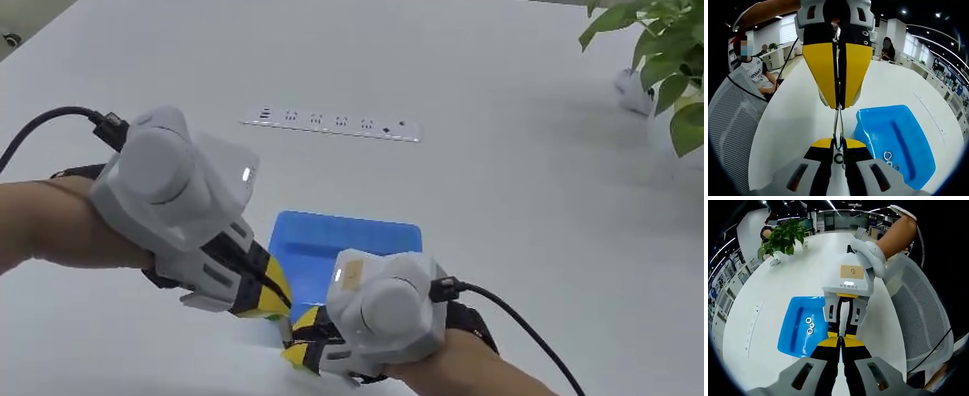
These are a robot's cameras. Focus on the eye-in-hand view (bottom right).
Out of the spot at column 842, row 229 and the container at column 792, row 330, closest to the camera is the container at column 792, row 330.
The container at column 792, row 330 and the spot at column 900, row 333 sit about 34 cm from each other.
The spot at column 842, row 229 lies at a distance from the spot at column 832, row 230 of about 69 cm.
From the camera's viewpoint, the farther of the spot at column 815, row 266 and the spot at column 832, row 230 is the spot at column 832, row 230.
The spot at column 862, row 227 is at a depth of 458 cm.
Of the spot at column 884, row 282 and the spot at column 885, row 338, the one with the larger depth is the spot at column 884, row 282.
